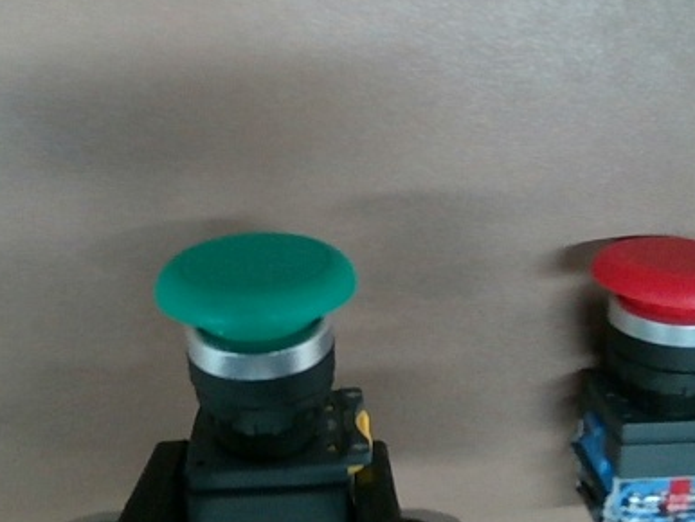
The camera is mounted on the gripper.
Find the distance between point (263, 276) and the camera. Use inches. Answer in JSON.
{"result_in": 5.3}
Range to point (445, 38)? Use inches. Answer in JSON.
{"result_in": 6.8}
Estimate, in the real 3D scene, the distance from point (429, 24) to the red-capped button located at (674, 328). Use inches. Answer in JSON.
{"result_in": 3.7}
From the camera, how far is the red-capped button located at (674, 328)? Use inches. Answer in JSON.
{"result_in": 6.5}
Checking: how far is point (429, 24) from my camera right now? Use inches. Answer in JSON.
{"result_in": 6.8}
